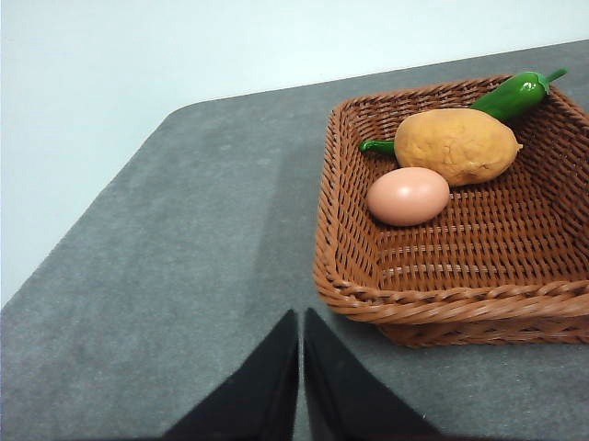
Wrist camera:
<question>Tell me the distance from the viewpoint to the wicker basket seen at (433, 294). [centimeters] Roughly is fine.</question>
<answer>The depth is 19 cm.</answer>
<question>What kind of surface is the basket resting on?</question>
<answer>A flat dark grey surface.</answer>
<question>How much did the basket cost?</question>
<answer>I can't tell the basket's price from the photo.</answer>
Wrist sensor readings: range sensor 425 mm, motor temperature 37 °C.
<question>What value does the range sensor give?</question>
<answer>The range sensor reads 425 mm.</answer>
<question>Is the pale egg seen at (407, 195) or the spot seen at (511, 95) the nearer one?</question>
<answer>The pale egg, it seems.</answer>
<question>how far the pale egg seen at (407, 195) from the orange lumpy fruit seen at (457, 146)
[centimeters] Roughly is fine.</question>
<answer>About 6 cm.</answer>
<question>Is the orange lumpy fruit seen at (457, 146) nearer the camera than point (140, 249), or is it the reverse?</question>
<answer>I'd say the orange lumpy fruit seen at (457, 146).</answer>
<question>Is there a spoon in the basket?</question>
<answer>No, there isn't.</answer>
